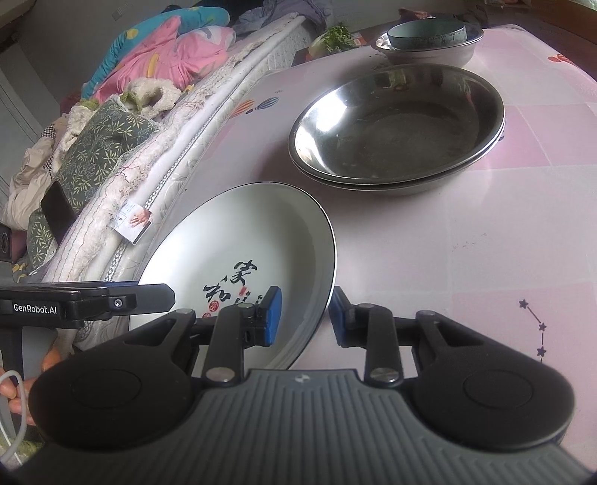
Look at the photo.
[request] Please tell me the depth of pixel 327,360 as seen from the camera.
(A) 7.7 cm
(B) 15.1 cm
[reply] B
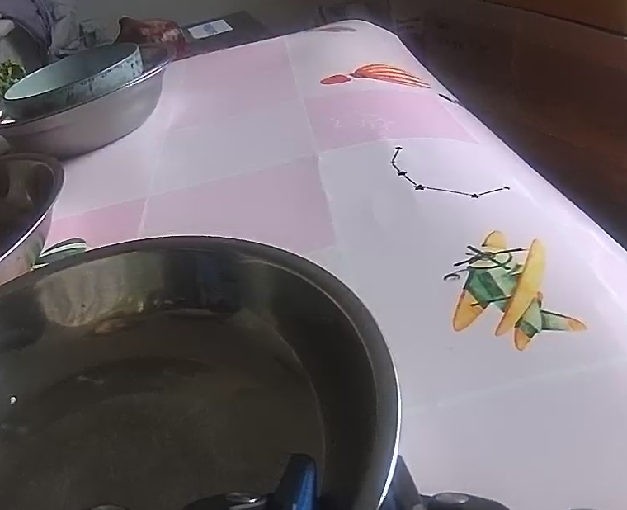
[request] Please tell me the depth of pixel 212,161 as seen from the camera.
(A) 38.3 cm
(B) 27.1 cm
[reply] A
